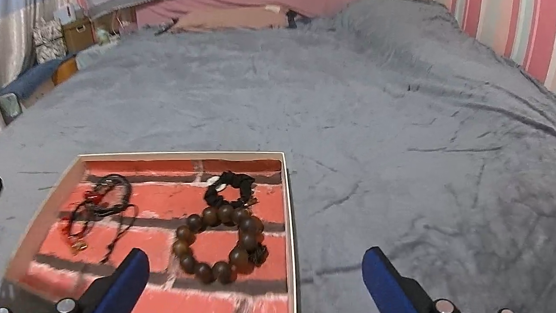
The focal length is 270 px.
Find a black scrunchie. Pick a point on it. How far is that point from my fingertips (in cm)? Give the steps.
Where the fingertips would meet: pixel (254, 251), depth: about 12.9 cm
Black scrunchie: pixel (242, 181), depth: about 34.5 cm
Forward = object depth - fingertip depth = 34.5 - 12.9 = 21.6 cm
Right of the fingertips: about -1.4 cm
Down from the fingertips: about -3.1 cm
Straight-line distance = sqrt(forward^2 + right^2 + down^2) = sqrt(21.6^2 + (-1.4)^2 + (-3.1)^2) = 21.9 cm
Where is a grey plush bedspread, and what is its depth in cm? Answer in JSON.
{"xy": [421, 146], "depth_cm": 39.3}
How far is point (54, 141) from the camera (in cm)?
48.8
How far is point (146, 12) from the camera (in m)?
1.496
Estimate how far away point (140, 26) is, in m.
1.559
